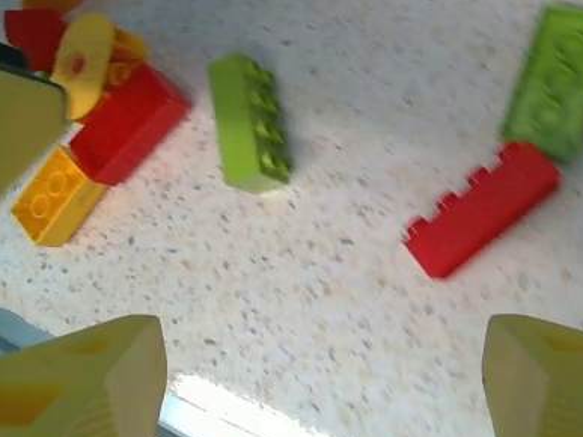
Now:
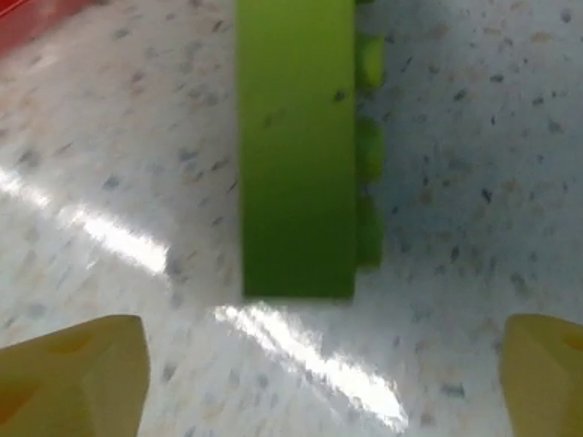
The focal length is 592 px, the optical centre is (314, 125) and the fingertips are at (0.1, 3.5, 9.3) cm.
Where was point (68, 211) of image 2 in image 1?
[181, 204]
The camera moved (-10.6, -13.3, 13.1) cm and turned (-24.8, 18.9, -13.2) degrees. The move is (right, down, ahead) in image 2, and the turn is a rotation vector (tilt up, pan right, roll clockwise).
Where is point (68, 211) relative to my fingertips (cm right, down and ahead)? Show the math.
Same point in image 1: (181, 204)
Lens distortion: small
With the camera's turn undone = (181, 204) rotated by (24.8, -18.9, 13.2) degrees = (-50, -134)
Disparity in y = -134 − 211 = -345 px
Pixels from centre = -134 − 125 = -259 px
Depth = (focal length × move down − pixels from centre × move ahead) ÷ disparity = (592 × (-13.3) − (-259) × 13.1) ÷ (-345) = (-7873.6 − (-3392.9)) ÷ (-345) = -4480.7 ÷ (-345) = 13.0 cm
Right of the camera = (x − centre x) × depth ÷ focal length = (68 − 314) × 13.0 ÷ 592 = -5.4 cm
Down from the camera = (y − centre y) × depth ÷ focal length = (211 − 125) × 13.0 ÷ 592 = 1.9 cm
Offset = (right, down, depth) − fingertips = (-5.4, 1.9, 13.0) − (0.1, 3.5, 9.3) = (-5.5, -1.6, 3.7) cm
Between the fingers? no
